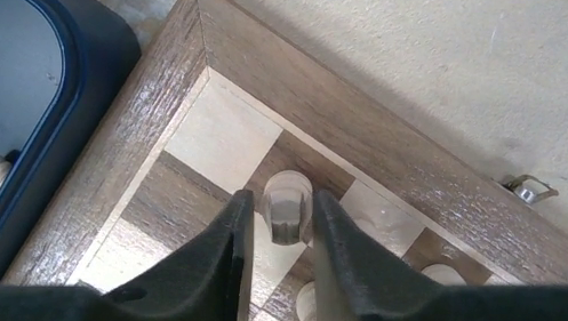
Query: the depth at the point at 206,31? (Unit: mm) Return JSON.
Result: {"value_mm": 166}
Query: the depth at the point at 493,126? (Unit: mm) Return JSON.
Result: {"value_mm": 194}
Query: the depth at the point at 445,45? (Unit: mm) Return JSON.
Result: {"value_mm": 188}
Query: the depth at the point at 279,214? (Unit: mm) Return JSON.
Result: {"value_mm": 161}
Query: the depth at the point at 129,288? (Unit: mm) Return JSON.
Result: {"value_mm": 78}
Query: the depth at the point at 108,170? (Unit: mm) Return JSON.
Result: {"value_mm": 176}
